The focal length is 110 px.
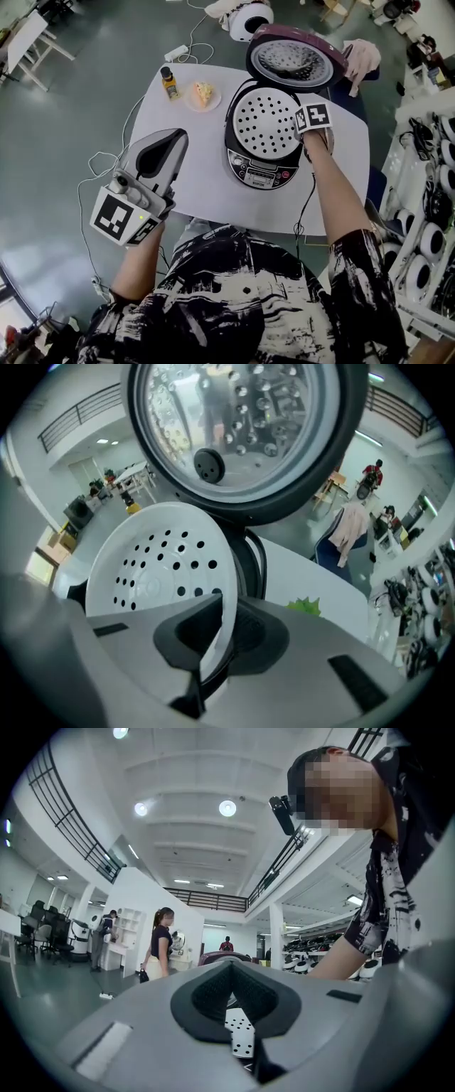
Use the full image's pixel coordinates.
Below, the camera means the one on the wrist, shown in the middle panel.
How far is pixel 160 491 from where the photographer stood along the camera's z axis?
220.2cm

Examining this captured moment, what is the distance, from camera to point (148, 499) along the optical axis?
2.067 metres

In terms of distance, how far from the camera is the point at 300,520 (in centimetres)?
161.0

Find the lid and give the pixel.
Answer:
[243,429]

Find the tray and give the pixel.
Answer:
(160, 559)
